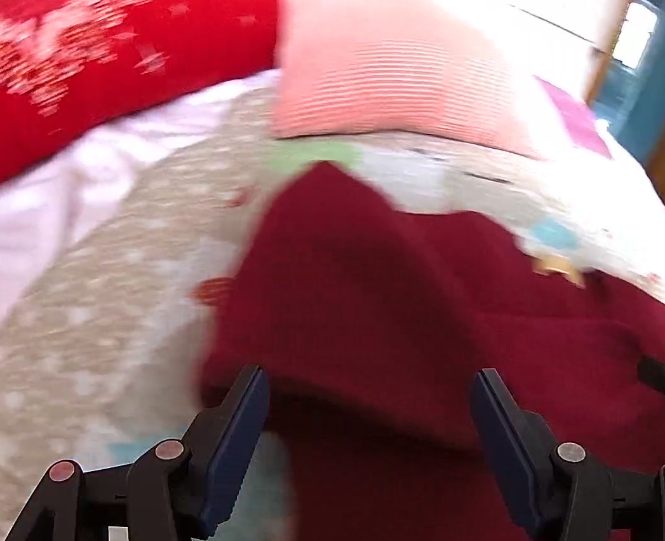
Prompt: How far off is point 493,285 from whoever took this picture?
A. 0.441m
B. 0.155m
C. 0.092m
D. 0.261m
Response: D.

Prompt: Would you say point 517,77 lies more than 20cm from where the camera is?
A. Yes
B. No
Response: A.

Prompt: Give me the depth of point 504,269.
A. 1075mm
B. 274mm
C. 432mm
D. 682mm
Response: B.

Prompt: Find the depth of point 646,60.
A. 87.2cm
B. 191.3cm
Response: B.

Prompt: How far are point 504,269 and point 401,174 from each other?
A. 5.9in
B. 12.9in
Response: A.

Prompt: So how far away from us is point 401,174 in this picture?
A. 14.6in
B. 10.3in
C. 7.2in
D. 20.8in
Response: A.

